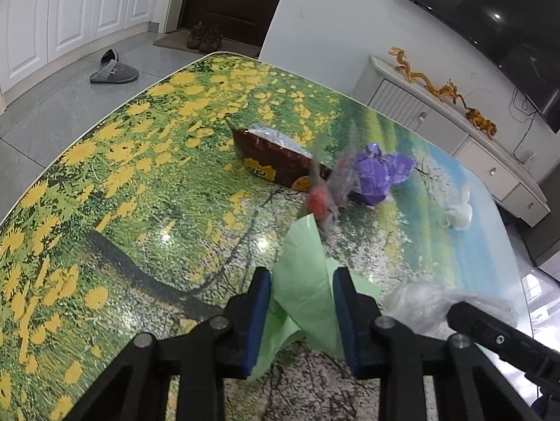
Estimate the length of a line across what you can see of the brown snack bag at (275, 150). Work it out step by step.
True size ≈ 3.7 cm
Opposite edges: (261, 175), (285, 135)
Size in the image = √((285 − 261)² + (175 − 135)²) = 47 px
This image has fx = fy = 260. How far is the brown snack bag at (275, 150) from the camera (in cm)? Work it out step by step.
Depth = focal length × true size ÷ size in the image = 260 × 3.7 ÷ 47 = 20.5 cm
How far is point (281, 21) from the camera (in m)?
1.18
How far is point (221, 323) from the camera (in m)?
0.07
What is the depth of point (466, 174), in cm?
42.1
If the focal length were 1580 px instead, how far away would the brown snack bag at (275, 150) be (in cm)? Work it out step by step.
Depth = focal length × true size ÷ size in the image = 1580 × 3.7 ÷ 47 = 124.4 cm
